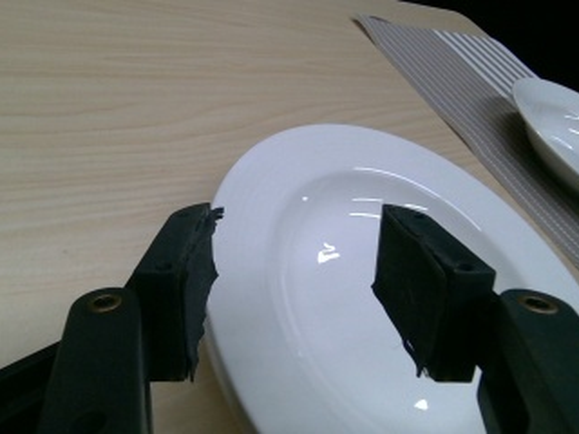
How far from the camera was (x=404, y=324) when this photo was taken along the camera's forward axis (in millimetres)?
89

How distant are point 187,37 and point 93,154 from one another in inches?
6.15

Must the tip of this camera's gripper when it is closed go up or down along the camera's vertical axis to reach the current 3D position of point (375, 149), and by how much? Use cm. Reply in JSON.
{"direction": "up", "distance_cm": 4.8}

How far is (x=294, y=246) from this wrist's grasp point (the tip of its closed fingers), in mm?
86

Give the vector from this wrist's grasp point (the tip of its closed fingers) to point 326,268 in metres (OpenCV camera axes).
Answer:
(0.017, 0.019, 0.091)

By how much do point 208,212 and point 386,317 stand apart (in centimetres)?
13.4

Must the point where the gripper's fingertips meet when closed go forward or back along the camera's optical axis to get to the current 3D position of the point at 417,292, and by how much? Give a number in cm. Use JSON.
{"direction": "back", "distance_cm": 3.0}

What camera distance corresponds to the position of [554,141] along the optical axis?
44.7 cm

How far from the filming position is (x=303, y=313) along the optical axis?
18.9 centimetres

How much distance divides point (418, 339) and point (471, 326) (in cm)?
1.1

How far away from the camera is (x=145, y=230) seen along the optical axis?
0.634 ft

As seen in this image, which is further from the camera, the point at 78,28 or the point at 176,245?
the point at 78,28

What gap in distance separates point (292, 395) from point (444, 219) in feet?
0.512

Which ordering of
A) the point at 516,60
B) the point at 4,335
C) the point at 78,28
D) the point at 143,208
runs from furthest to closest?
the point at 516,60 > the point at 78,28 > the point at 143,208 > the point at 4,335

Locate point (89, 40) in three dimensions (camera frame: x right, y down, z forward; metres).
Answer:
(-0.141, -0.124, 0.267)

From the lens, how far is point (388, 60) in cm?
43.3

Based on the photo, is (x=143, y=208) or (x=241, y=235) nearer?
(x=241, y=235)

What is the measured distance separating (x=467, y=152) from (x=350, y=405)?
281mm

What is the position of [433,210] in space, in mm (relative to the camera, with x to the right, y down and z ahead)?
(86, -4, 241)

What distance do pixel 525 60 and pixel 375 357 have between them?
654mm

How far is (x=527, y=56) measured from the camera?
649 millimetres

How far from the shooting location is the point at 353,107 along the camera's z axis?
13.51 inches

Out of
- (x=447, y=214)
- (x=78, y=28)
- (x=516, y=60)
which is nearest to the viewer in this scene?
(x=447, y=214)

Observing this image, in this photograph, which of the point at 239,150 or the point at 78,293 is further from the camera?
the point at 239,150

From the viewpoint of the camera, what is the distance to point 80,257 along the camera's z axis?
0.565 feet

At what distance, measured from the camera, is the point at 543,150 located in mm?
377

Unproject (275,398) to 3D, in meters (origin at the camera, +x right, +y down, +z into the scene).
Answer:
(-0.005, 0.058, 0.125)
